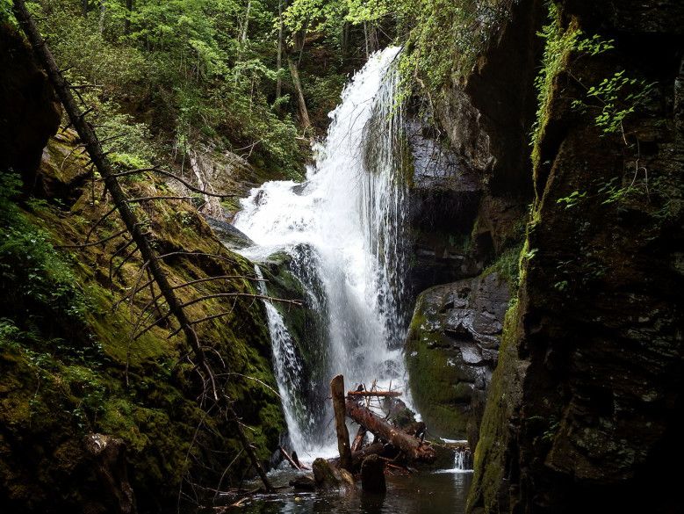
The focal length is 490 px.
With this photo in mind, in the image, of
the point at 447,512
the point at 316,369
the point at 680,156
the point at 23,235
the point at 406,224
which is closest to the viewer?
the point at 680,156

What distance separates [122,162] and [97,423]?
4.11 meters

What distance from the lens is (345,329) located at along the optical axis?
13609mm

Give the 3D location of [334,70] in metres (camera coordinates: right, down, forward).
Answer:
(-0.37, -9.81, 25.59)

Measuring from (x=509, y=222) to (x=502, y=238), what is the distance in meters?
0.45

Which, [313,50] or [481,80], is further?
[313,50]

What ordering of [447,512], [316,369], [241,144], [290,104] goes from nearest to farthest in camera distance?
1. [447,512]
2. [316,369]
3. [241,144]
4. [290,104]

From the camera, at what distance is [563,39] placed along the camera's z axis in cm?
452

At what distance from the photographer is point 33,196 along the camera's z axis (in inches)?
227

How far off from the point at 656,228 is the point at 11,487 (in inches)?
195

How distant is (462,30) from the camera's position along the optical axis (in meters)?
9.44

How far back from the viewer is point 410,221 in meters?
14.1

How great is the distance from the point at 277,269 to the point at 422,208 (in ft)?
15.9

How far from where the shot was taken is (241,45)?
21469mm

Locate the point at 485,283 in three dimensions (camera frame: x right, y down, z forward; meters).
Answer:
(3.77, 0.69, 12.77)

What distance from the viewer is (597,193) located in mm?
3949

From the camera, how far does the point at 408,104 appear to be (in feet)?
47.3

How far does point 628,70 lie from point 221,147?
16005mm

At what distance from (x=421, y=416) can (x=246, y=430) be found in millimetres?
5717

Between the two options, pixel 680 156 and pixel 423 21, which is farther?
pixel 423 21

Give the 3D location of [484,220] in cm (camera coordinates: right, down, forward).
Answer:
(389, -101, 1327)

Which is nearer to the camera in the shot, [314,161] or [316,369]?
[316,369]

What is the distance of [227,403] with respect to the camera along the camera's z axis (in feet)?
13.1
